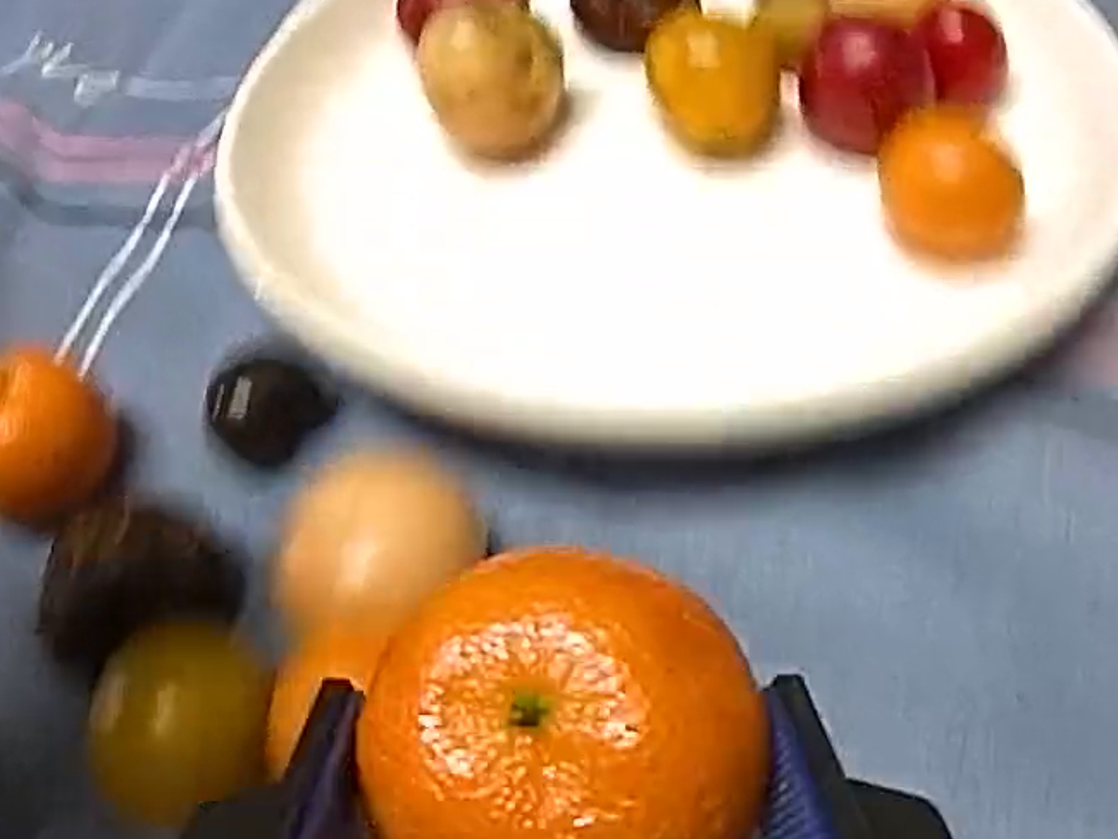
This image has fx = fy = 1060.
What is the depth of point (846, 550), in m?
0.214
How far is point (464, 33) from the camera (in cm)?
27.4
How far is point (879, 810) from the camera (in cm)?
9.4
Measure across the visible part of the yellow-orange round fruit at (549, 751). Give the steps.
Physical size: about 4.2 cm
Edge pixels: (368, 812), (752, 684)
Size in pixels = sqrt((752 - 368)^2 + (812 - 684)^2) = 405 px
